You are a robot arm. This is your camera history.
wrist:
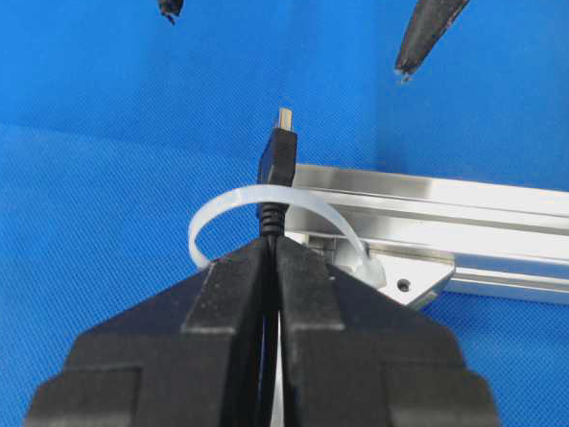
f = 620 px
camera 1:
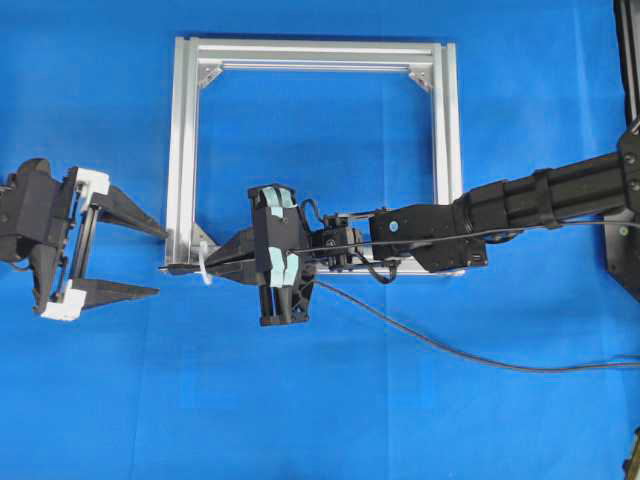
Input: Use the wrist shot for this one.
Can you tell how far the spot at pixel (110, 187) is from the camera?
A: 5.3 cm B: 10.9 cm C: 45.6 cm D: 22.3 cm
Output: D
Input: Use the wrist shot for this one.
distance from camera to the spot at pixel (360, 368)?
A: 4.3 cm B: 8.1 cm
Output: B
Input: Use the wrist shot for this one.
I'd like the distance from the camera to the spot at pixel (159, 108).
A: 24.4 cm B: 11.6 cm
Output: A
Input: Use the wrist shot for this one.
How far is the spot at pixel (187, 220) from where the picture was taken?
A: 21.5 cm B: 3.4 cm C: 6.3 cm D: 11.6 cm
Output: A
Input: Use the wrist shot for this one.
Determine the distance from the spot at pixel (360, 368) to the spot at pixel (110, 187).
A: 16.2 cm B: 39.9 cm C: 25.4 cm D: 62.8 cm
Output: A
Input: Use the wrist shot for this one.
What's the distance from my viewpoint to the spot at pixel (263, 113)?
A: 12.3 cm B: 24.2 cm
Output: B
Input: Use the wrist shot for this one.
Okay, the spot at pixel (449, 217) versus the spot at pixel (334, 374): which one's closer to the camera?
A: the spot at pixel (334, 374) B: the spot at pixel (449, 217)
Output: A
